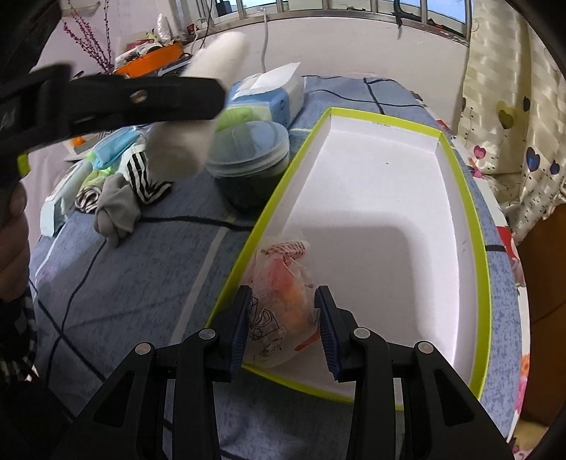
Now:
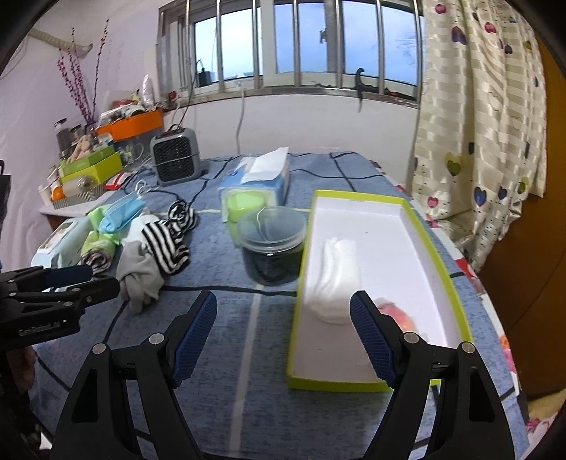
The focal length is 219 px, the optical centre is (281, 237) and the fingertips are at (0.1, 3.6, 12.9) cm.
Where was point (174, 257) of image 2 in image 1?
[150, 186]
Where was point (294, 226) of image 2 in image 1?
[268, 143]
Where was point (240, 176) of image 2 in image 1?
[234, 92]
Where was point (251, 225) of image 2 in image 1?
[222, 143]
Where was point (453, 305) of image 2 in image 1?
[480, 289]
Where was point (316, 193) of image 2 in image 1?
[330, 111]
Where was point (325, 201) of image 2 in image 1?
[342, 121]
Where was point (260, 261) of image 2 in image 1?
[227, 187]
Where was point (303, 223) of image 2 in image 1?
[283, 139]
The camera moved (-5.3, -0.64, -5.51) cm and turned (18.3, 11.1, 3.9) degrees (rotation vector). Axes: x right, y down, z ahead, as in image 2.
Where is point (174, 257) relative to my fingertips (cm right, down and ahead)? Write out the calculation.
In image 1: (150, 186)
Lens distortion: too large to triangulate
Estimated depth ≈ 22.5 cm
Right of the camera ≈ -12.1 cm
Down from the camera ≈ 2.3 cm
From the fingertips = (right, down, depth) − fingertips = (-12.1, 2.3, 22.5) − (0.1, 3.6, 12.9) = (-12.2, -1.3, 9.6) cm
Between the fingers? no
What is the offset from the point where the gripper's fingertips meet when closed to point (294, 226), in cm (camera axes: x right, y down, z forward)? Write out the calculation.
In image 1: (268, 143)
Lens distortion: small
With the camera's turn undone = (268, 143) rotated by (-18.3, -11.1, -3.9) degrees = (223, 219)
Parallax in x = 223 − 294 = -71 px
Pixels from centre = 223 − 281 = -58 px
Depth = (focal length × move right − pixels from centre × move ahead) / parallax = (219 × (-5.3) − (-58) × (-5.51)) / (-71) = (-1160.7 − 319.58) / (-71) = -1480.28 / (-71) = 20.8 cm
Right of the camera = (x − centre x) × depth / focal length = (294 − 281) × 20.8 / 219 = 1.2 cm
Down from the camera = (y − centre y) × depth / focal length = (226 − 237) × 20.8 / 219 = -1.0 cm
From the fingertips = (right, down, depth) − fingertips = (1.2, -1.0, 20.8) − (0.1, 3.6, 12.9) = (1.1, -4.6, 7.9) cm
Between the fingers? no
